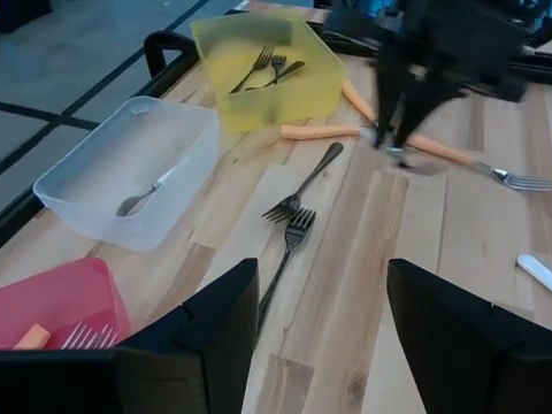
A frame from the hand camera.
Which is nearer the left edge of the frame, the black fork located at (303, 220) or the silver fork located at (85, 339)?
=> The silver fork
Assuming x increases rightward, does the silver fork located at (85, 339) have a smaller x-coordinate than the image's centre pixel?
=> Yes
